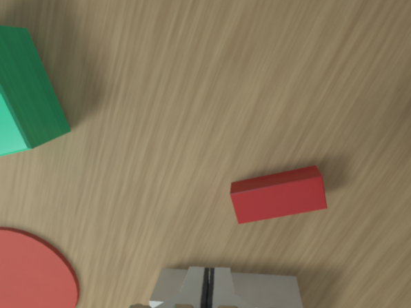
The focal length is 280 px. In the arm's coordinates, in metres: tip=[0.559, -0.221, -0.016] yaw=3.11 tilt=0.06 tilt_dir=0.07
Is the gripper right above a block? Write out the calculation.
Block: pixel (278, 195)
Where the gripper would land: (224, 191)
Error right in the picture ≈ 0.035 m
Error up in the picture ≈ 0.009 m
Picture right, in the arm's axes = (cos(yaw), sin(yaw)) = (cos(3.11), sin(3.11)) = (-1.000, 0.032)
Picture up, in the arm's axes = (-sin(yaw), cos(yaw)) = (-0.032, -1.000)
Move = error right · picture right + error up · picture up = 0.035 · (-1.000, 0.032) + 0.009 · (-0.032, -1.000) = (-0.035, -0.008) m
Goal = tip + move = (0.559, -0.221) + (-0.035, -0.008) = (0.524, -0.229) m
Length of the move = √((-0.035)² + (-0.008)²) = 0.036 m
Lined up (within 0.02 m)? 0.036 ≥ 0.02, so no
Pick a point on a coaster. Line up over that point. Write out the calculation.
Coaster: pixel (35, 280)
Where the gripper would land: (224, 191)
Error right in the picture ≈ -0.154 m
Error up in the picture ≈ -0.088 m
Picture right, in the arm's axes = (cos(yaw), sin(yaw)) = (cos(3.11), sin(3.11)) = (-1.000, 0.032)
Picture up, in the arm's axes = (-sin(yaw), cos(yaw)) = (-0.032, -1.000)
Move = error right · picture right + error up · picture up = -0.154 · (-1.000, 0.032) + (-0.088) · (-0.032, -1.000) = (0.157, 0.083) m
Goal = tip + move = (0.559, -0.221) + (0.157, 0.083) = (0.716, -0.138) m
Length of the move = √(0.157² + 0.083²) = 0.178 m
Lined up to begin with (within 0.02 m)? 0.178 ≥ 0.02, so no
